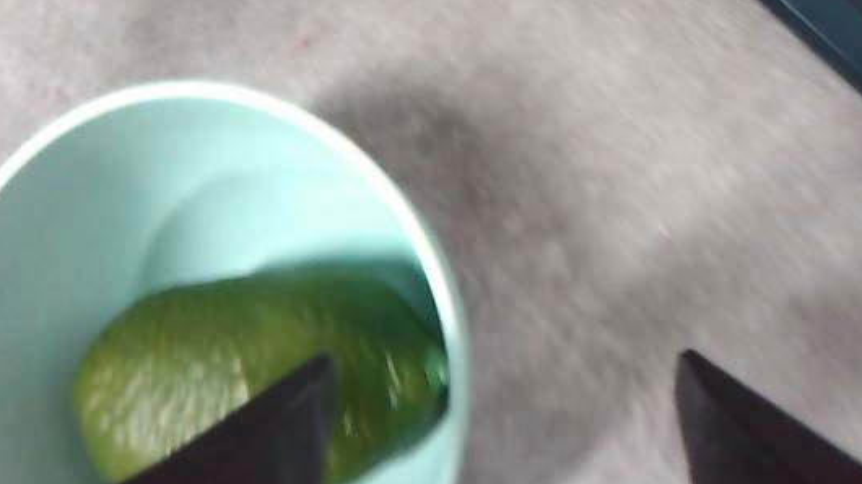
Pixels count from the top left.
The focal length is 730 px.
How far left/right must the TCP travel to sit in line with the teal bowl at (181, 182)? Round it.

left by 8 centimetres

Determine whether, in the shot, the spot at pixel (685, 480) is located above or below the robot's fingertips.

below

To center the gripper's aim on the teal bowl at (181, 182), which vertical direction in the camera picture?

up

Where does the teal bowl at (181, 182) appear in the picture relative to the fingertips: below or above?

above

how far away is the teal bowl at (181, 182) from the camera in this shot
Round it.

18 centimetres

